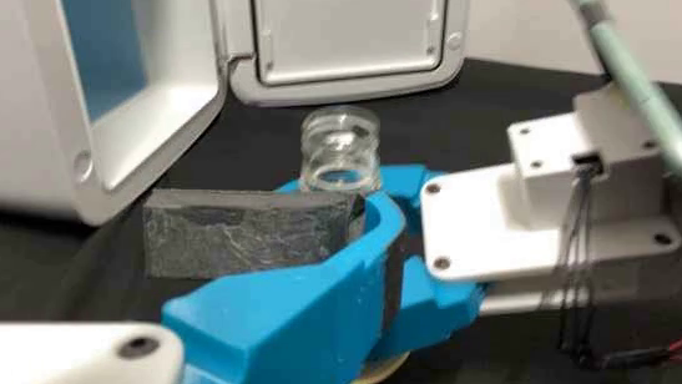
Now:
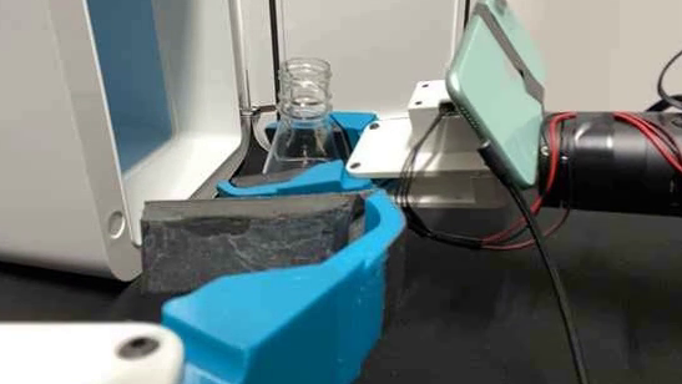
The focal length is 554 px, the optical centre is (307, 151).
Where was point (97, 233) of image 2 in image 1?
[62, 175]
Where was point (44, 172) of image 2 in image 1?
[3, 111]
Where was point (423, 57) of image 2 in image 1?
[404, 7]
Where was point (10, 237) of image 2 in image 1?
out of view
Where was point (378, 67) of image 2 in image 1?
[358, 17]
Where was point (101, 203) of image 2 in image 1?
[65, 144]
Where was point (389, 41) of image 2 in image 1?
out of view
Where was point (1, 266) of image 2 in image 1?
out of view
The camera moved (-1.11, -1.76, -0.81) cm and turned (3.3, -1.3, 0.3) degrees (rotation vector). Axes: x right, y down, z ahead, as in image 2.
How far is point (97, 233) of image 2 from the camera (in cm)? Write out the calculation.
Match in image 1: (62, 175)
Lens distortion: small
Without the rotation = (62, 175) rotated by (-3.3, 1.3, -0.3) degrees = (76, 208)
Parallax in y = 208 − 233 = -25 px
Pixels from centre = 208 − 151 = 57 px
Depth = (focal length × move down − pixels from centre × move ahead) / parallax = (554 × (-1.76) − 57 × (-0.81)) / (-25) = (-975.04 − (-46.17)) / (-25) = -928.87 / (-25) = 37.2 cm
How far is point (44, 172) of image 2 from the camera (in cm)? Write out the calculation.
Match in image 1: (3, 111)
Lens distortion: small
Without the rotation = (3, 111) rotated by (-3.3, 1.3, -0.3) degrees = (20, 145)
Parallax in y = 145 − 172 = -27 px
Pixels from centre = 145 − 151 = -6 px
Depth = (focal length × move down − pixels from centre × move ahead) / parallax = (554 × (-1.76) − (-6) × (-0.81)) / (-27) = (-975.04 − 4.86) / (-27) = -979.9 / (-27) = 36.3 cm
